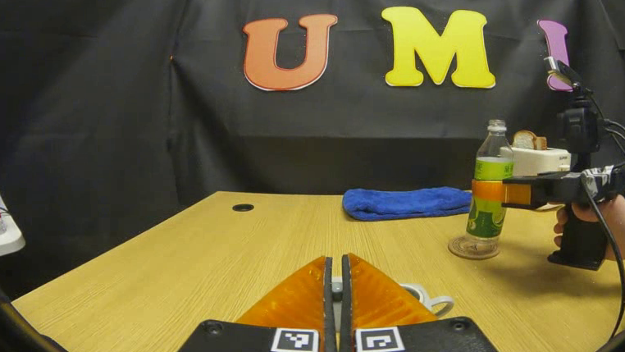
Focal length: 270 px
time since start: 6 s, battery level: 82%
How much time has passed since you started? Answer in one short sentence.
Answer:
6 s have passed since I started.
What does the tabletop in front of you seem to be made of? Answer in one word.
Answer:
Wood
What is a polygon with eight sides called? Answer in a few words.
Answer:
It's called an octagon.
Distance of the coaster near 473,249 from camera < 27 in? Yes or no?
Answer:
Yes.
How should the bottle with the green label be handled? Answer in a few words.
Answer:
Grip gently and keep upright.
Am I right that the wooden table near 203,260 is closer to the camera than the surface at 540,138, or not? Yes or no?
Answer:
Yes.
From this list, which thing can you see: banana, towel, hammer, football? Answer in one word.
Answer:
Towel
